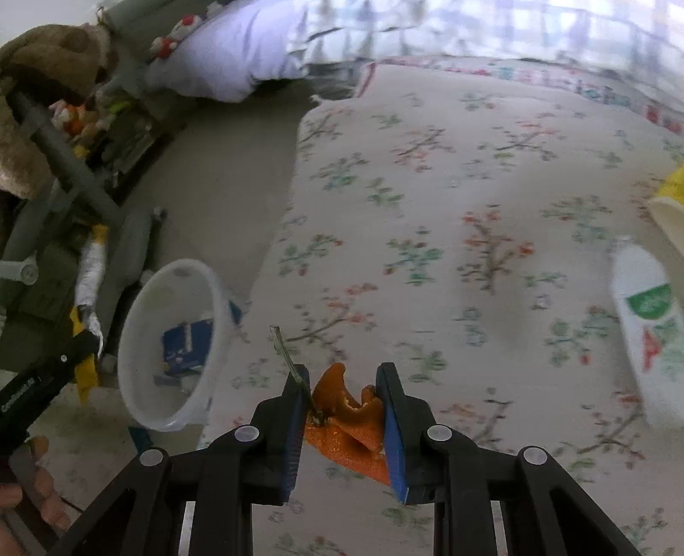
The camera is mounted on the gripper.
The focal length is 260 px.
Is the spot at pixel (464, 220) more than 22 centimetres from where the picture was taken? Reply YES or NO.
NO

Is the spot at pixel (396, 48) more than 10 centimetres from where the picture was taken? Reply YES or NO.
YES

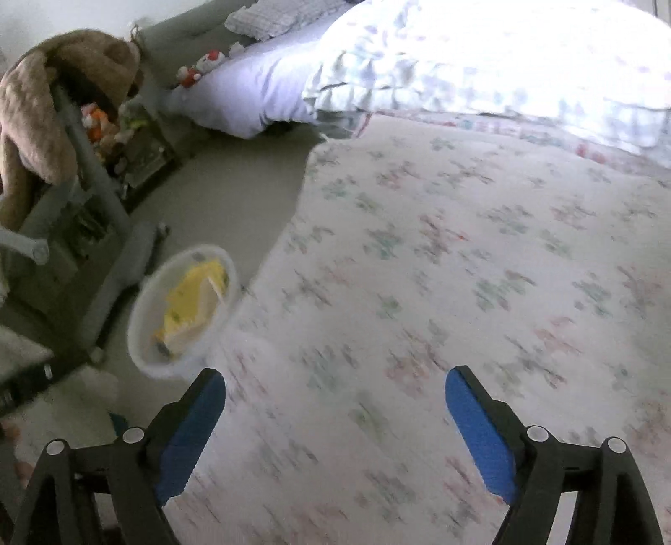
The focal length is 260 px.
Is the spot at pixel (407, 422) more than 40 centimetres from where the picture was taken? Reply YES or NO.
NO

Is the spot at pixel (550, 322) more than 29 centimetres from where the picture was taken? Reply YES or NO.
NO

